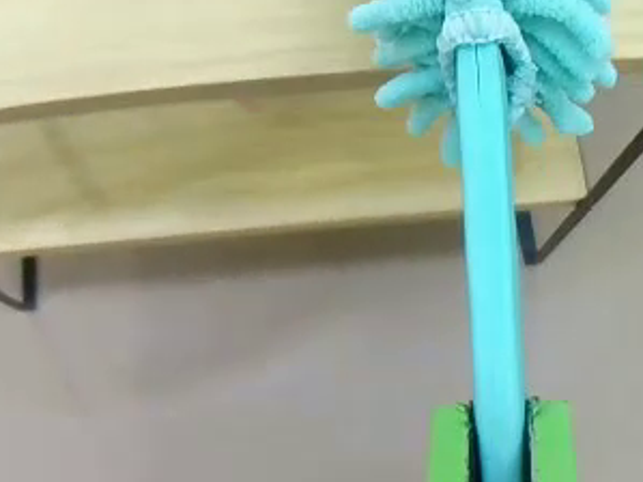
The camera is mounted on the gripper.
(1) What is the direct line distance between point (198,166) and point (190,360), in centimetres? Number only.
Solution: 19.1
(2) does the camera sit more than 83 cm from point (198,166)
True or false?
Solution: False.
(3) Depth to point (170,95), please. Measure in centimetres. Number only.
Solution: 27.4
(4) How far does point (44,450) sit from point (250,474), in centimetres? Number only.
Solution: 16.4
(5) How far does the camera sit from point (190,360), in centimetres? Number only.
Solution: 58.5
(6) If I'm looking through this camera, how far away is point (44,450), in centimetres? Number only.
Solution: 57.0
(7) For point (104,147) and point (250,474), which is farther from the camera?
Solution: point (250,474)
